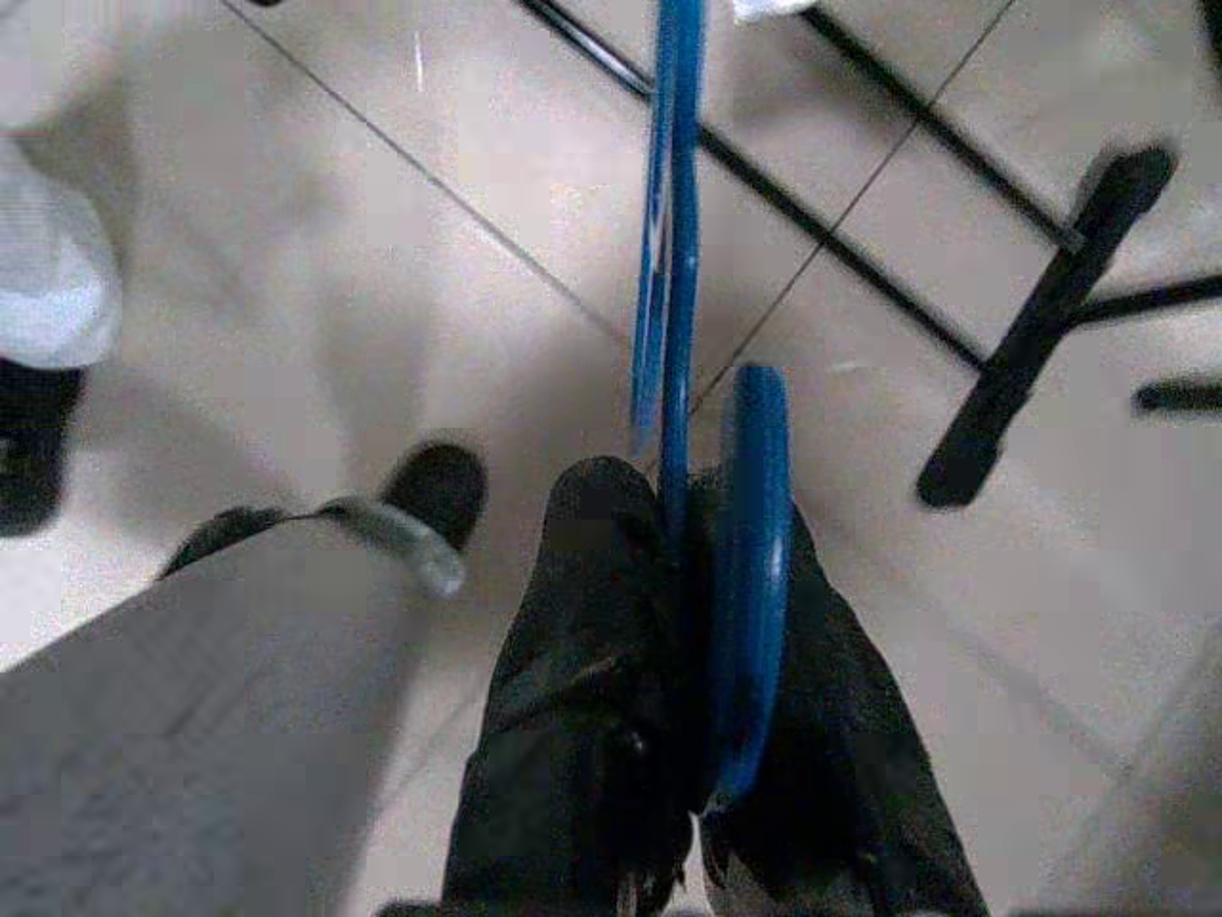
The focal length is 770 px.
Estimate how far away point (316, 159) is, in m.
0.59
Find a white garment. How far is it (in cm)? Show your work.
Position in the image: (62, 300)
Opposite edges: (61, 184), (61, 367)
Span in the image = 367 − 184 = 183 px
Actual span ≈ 12.8 cm
Distance from the camera = focal length × actual span / span in the image = 770 × 12.8 / 183 = 53.9 cm
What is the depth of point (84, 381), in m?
0.57
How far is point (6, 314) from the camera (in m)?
0.49
